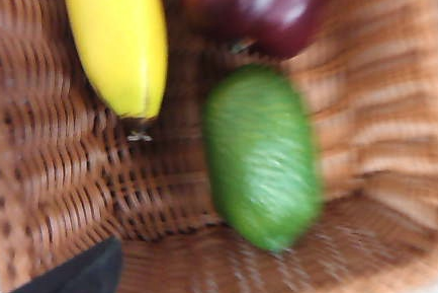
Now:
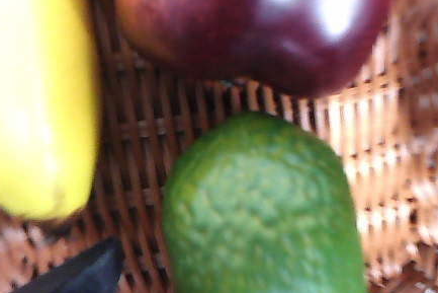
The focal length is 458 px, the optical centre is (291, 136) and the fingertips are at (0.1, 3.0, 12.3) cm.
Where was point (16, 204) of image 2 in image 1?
[123, 106]
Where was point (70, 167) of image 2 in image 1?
[152, 88]
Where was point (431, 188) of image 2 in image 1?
[369, 131]
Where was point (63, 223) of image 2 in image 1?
[144, 124]
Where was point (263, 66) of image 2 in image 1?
[256, 33]
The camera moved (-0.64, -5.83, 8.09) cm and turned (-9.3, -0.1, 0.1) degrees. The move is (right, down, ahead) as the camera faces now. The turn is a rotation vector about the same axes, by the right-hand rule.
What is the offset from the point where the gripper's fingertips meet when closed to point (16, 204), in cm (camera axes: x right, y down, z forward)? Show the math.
In image 1: (123, 106)
Lens distortion: small
Corrected for the turn = (123, 106) rotated by (9.3, 0.1, -0.1) degrees = (120, 30)
Shift in y = 30 − 204 = -174 px
Pixels from centre = 30 − 136 = -106 px
Depth = (focal length × move down − pixels from centre × move ahead) ÷ shift = (458 × (-5.83) − (-106) × 8.09) ÷ (-174) = (-2670.14 − (-857.54)) ÷ (-174) = -1812.6 ÷ (-174) = 10.4 cm
Right of the camera = (x − centre x) × depth ÷ focal length = (16 − 291) × 10.4 ÷ 458 = -6.2 cm
Down from the camera = (y − centre y) × depth ÷ focal length = (204 − 136) × 10.4 ÷ 458 = 1.5 cm
From the fingertips = (right, down, depth) − fingertips = (-6.2, 1.5, 10.4) − (0.1, 3.0, 12.3) = (-6.3, -1.5, -1.9) cm
If I closed now, would that point be between the fingertips? no
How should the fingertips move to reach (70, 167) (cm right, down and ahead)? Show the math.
In image 1: (152, 88)
Lens distortion: small
Corrected for the turn = (152, 88) rotated by (9.3, 0.1, -0.1) degrees = (148, 11)
Shift in y = 11 − 167 = -156 px
Pixels from centre = 11 − 136 = -125 px
Depth = (focal length × move down − pixels from centre × move ahead) ÷ shift = (458 × (-5.83) − (-125) × 8.09) ÷ (-156) = (-2670.14 − (-1011.25)) ÷ (-156) = -1658.89 ÷ (-156) = 10.6 cm
Right of the camera = (x − centre x) × depth ÷ focal length = (70 − 291) × 10.6 ÷ 458 = -5.1 cm
Down from the camera = (y − centre y) × depth ÷ focal length = (167 − 136) × 10.6 ÷ 458 = 0.7 cm
From the fingertips = (right, down, depth) − fingertips = (-5.1, 0.7, 10.6) − (0.1, 3.0, 12.3) = (-5.2, -2.3, -1.7) cm
If I closed now, would that point be between the fingertips? no
